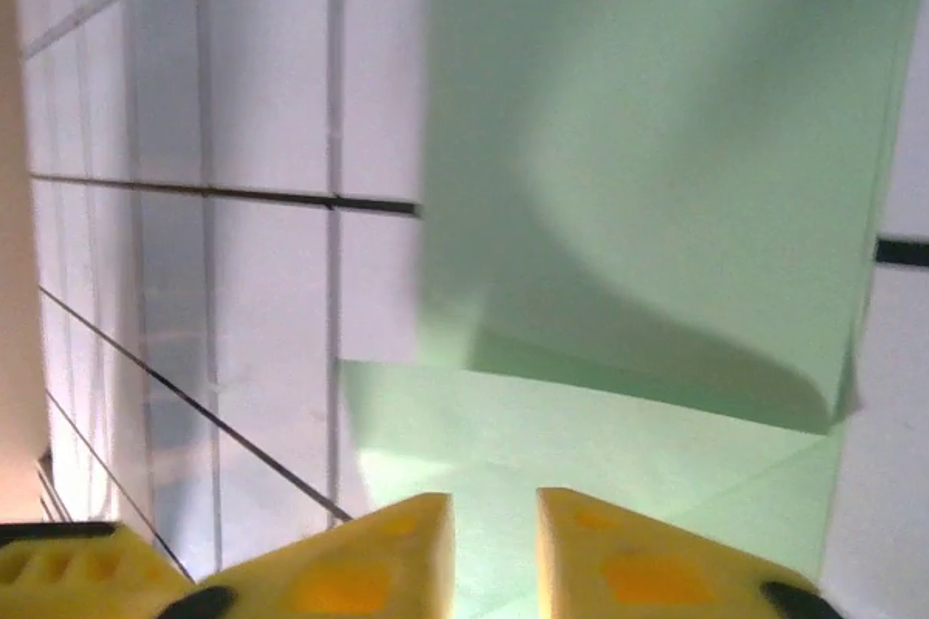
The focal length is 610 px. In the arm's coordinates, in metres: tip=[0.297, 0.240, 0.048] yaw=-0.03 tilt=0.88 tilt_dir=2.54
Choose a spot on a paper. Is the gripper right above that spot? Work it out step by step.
Paper: at (663, 98)
Where the gripper would land: (627, 467)
Error right in the image: about 0.010 m
Error up in the image: about 0.068 m
Image right, in the arm's axes = (cos(yaw), sin(yaw)) = (cos(-0.03), sin(-0.03)) = (1.000, -0.030)
Image up, in the arm's axes = (-sin(yaw), cos(yaw)) = (0.030, 1.000)
Move = error right * image right + error up * image up = 0.010 * (1.000, -0.030) + 0.068 * (0.030, 1.000) = (0.012, 0.068) m
Goal = tip + move = (0.297, 0.240) + (0.012, 0.068) = (0.309, 0.308) m
Distance to move = sqrt(0.012^2 + 0.068^2) = 0.069 m
Lined up (within 0.02 m)? 0.069 >= 0.02, so no
